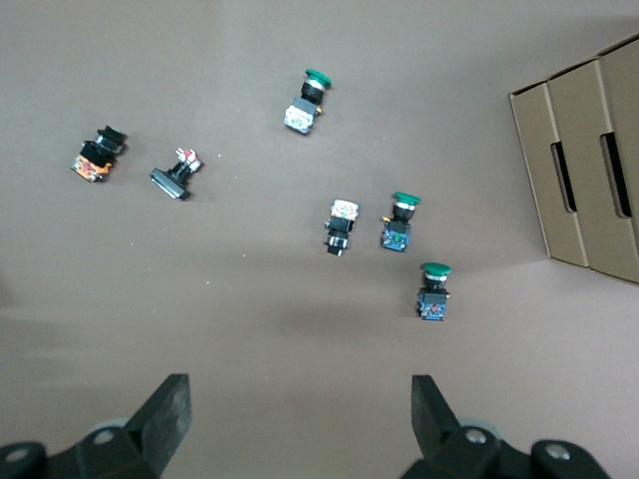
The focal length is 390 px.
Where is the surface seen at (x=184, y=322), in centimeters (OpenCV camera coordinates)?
(-20.4, 12.1, 57.1)

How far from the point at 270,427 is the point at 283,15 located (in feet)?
1.958

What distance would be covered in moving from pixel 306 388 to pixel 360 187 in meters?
0.313

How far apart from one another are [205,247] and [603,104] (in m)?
0.500

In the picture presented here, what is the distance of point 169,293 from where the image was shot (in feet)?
1.851

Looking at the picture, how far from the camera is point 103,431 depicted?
0.360 ft

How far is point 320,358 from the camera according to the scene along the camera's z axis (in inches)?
22.79

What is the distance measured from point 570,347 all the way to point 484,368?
5.23 inches

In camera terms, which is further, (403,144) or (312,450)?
(312,450)

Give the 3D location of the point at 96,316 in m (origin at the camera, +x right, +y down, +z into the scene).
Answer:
(-0.335, 0.113, 0.569)

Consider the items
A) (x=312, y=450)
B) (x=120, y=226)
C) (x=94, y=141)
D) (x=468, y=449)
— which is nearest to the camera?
(x=468, y=449)

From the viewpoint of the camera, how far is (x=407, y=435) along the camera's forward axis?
59.7 centimetres

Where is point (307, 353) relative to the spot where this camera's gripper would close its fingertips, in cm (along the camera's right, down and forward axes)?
(-1.2, 10.9, 41.4)

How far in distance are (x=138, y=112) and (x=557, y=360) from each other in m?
0.710

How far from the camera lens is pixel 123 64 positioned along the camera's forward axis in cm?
51.9

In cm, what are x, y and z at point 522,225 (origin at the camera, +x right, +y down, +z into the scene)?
(28.8, -2.3, 55.2)

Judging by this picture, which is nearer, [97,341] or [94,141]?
[94,141]

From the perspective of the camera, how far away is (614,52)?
345mm

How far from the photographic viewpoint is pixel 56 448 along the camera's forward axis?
1.964 feet

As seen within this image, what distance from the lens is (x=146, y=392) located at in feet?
1.923

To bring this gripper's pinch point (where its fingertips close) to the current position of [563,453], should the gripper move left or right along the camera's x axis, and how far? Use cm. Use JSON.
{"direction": "right", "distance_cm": 6.9}

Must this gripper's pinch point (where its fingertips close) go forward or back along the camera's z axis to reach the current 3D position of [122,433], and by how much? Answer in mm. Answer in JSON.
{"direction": "back", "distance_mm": 51}

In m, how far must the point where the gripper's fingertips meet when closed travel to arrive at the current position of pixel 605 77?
0.405

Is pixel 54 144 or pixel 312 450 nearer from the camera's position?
pixel 54 144

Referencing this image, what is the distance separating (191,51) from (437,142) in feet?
1.174

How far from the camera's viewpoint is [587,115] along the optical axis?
15.69 inches

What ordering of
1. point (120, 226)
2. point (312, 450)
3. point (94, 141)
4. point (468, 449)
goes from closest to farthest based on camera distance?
point (468, 449)
point (94, 141)
point (120, 226)
point (312, 450)
